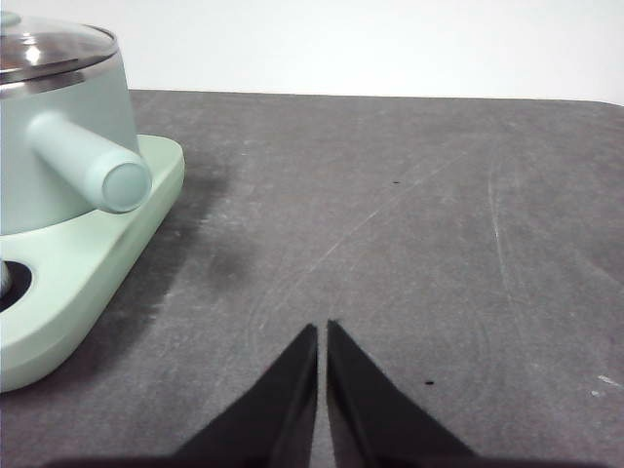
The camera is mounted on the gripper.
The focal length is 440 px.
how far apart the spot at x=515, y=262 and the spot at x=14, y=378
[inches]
12.9 in
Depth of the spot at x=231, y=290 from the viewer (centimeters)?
30.9 cm
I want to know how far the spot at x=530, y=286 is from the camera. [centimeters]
31.9 cm
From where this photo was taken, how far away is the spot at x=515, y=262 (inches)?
13.4 in
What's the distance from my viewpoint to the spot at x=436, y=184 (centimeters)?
44.7 cm
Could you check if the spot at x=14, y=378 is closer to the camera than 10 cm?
nope
